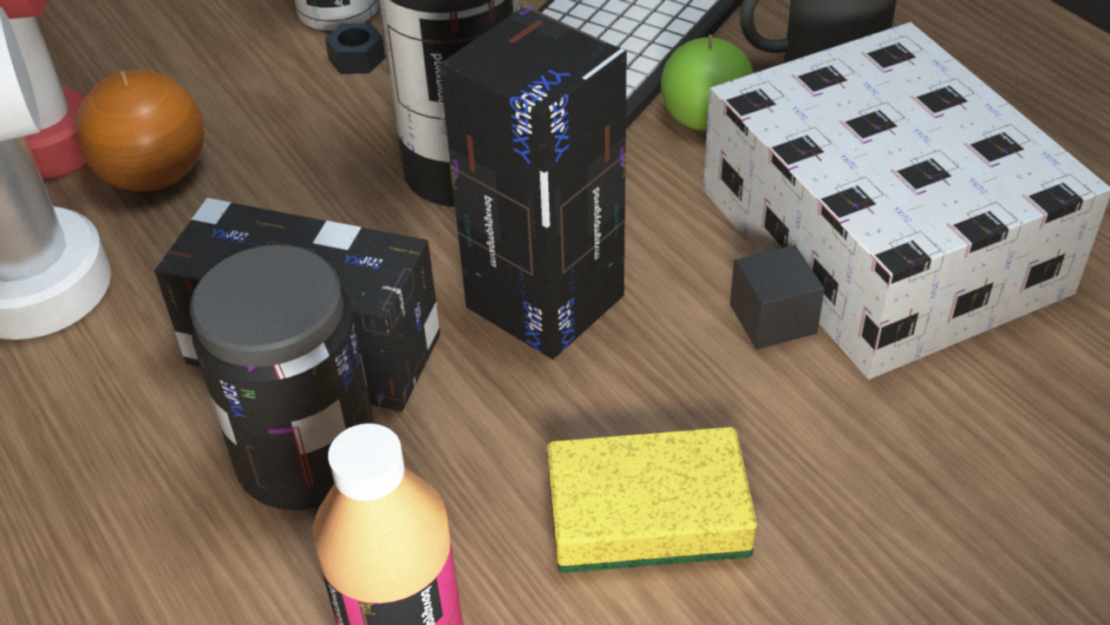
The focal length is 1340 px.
Prompt: If you measured the sponge seen at (649, 500) with a tape, what would you get along its longest side? I need it in mm.
Response: 105 mm

Prompt: Can you estimate how wide the sponge seen at (649, 500) actually is? I need it in mm.
Response: 72 mm

Prompt: Which is the far one, the cube seen at (776, 296) or the bottle seen at (383, 537)?
Response: the cube

